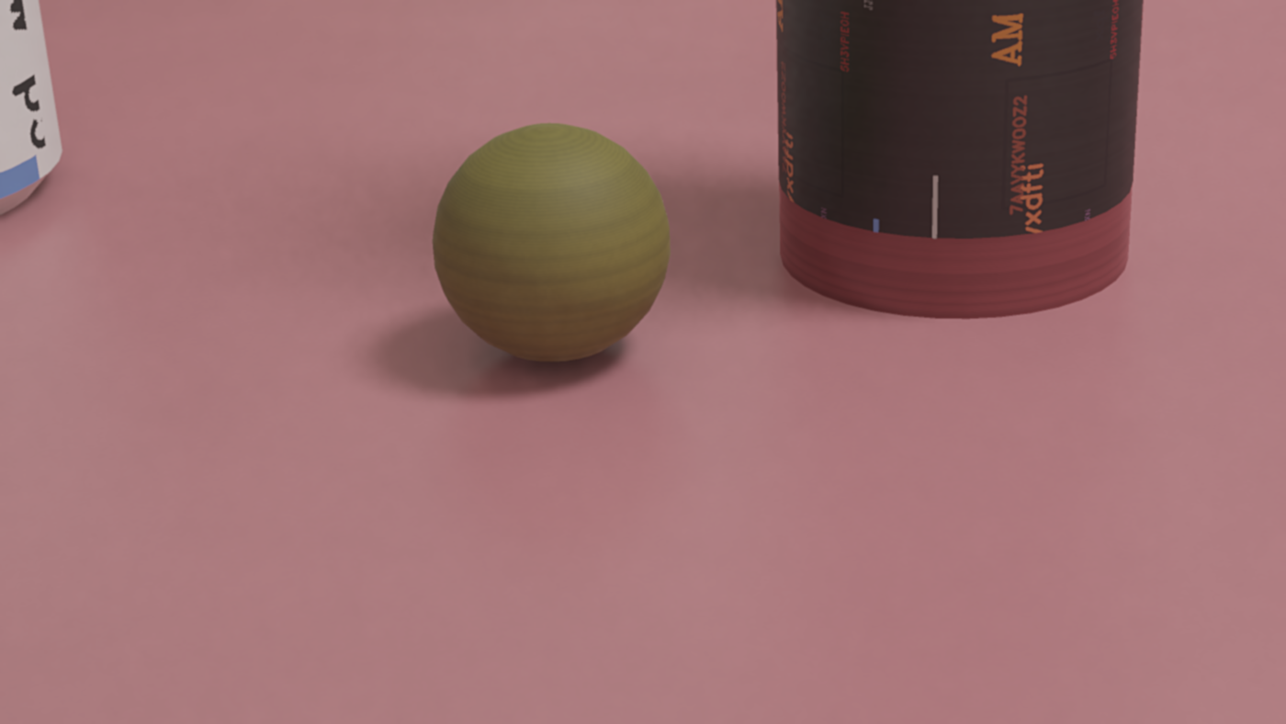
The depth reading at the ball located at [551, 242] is 13 inches.
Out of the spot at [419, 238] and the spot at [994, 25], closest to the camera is the spot at [994, 25].
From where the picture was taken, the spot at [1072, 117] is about 14 inches away.
